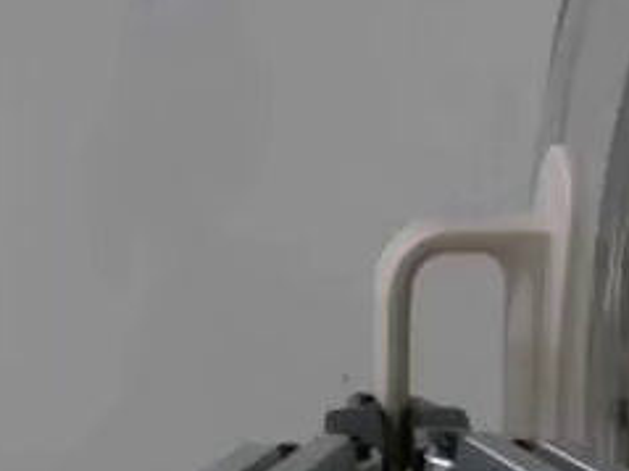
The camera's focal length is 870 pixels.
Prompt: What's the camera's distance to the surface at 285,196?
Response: 0.533 m.

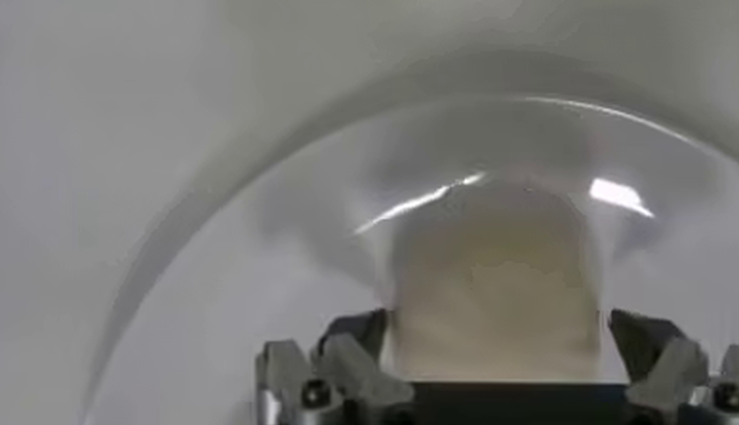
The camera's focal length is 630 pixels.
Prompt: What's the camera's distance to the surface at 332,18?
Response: 0.253 m.

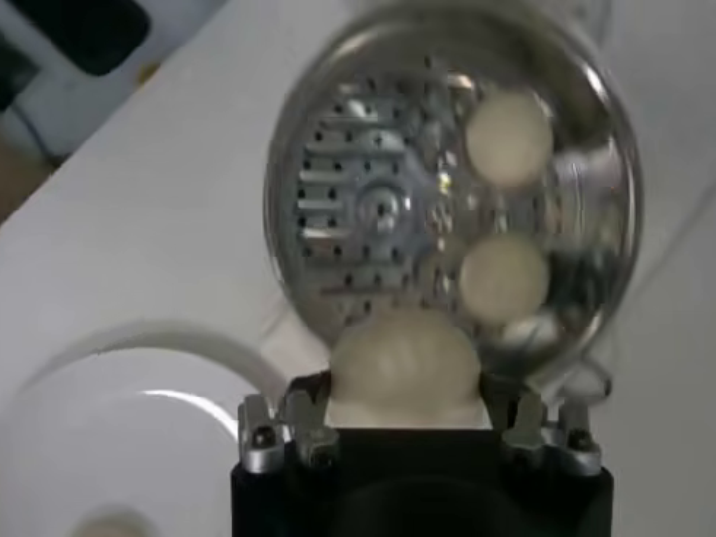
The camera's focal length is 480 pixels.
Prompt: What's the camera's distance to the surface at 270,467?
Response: 0.144 m.

